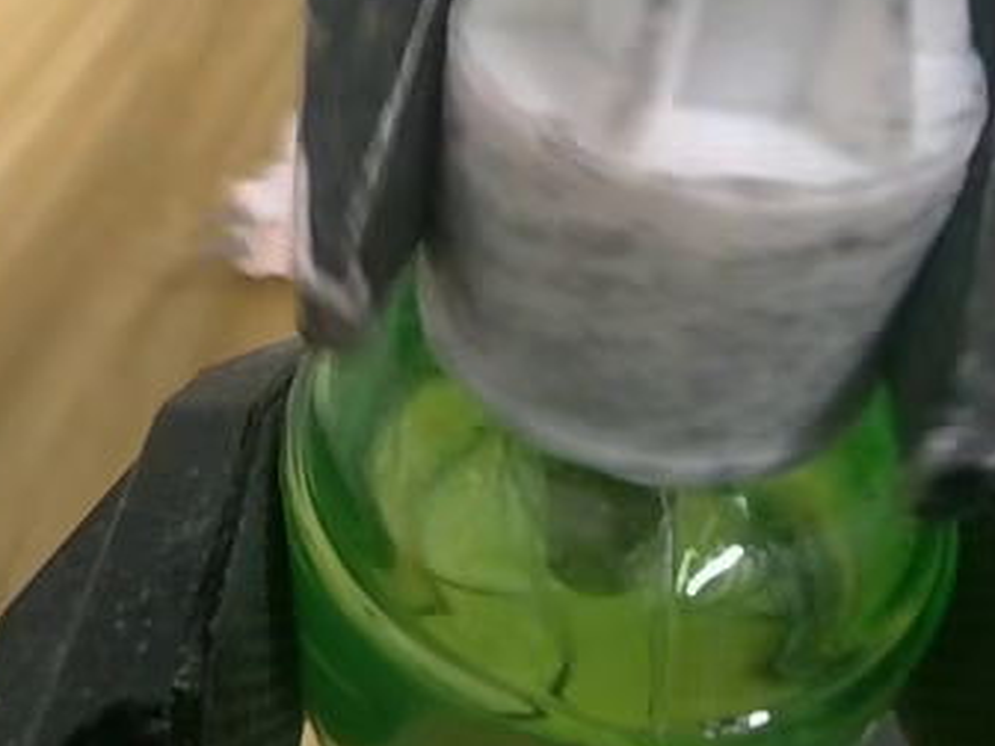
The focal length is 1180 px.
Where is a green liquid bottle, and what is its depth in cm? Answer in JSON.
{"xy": [620, 688], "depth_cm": 6.3}
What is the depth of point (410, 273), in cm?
6.3
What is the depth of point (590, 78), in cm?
5.2
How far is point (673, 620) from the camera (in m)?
0.062
